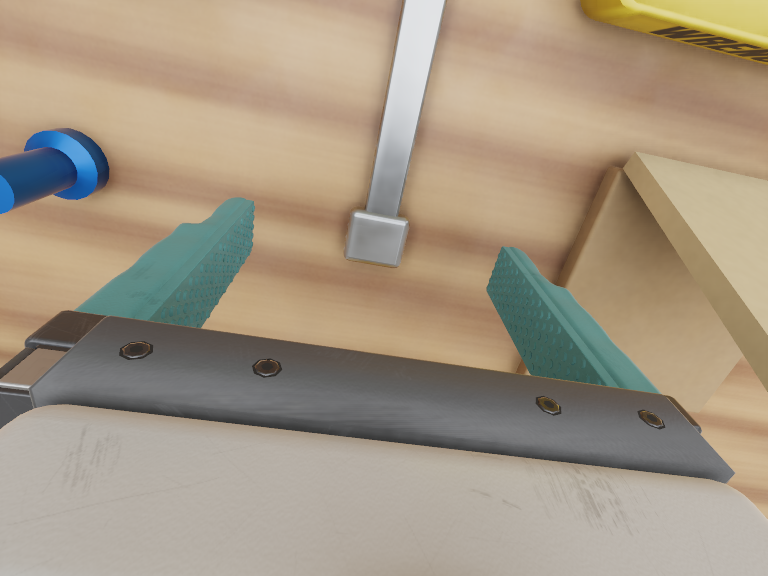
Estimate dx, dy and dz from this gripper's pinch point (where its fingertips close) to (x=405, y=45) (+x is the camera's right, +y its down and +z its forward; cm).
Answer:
(1.2, -8.5, -1.2)

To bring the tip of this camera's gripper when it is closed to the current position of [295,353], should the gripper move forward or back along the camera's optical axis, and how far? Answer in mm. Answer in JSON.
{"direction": "back", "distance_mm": 112}

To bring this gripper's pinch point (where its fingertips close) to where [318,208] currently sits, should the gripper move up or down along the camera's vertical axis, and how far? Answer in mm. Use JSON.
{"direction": "up", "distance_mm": 24}

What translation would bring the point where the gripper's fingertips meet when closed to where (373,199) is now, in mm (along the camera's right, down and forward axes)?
(-2, -26, 19)

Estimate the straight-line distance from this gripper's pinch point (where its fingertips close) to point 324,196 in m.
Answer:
0.05

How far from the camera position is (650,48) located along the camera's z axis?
18.3 cm

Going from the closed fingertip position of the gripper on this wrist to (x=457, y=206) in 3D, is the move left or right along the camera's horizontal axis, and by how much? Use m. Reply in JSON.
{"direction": "right", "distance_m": 0.042}

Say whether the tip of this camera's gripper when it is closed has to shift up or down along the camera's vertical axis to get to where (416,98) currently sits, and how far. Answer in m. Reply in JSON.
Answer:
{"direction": "up", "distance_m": 0.067}

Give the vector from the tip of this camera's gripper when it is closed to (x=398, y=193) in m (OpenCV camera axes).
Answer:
(0.010, -0.029, 0.018)

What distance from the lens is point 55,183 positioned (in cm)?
17.5

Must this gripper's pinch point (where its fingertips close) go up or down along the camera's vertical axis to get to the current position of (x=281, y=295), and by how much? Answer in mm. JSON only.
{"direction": "down", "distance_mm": 23}

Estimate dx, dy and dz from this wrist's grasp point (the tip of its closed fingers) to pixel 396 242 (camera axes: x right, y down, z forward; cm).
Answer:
(0.9, -0.6, 2.8)

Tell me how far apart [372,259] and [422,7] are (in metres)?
0.11

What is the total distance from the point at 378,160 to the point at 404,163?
0.041 ft

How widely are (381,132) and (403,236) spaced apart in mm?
52

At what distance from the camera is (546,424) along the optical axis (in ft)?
0.23

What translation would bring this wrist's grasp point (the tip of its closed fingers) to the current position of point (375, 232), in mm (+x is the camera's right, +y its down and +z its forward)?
(-1, -11, 25)

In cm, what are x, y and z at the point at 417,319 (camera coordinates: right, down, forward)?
(2.1, 1.9, 24.8)

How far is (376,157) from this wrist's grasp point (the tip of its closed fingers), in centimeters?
4.5

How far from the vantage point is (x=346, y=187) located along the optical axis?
8.21 inches
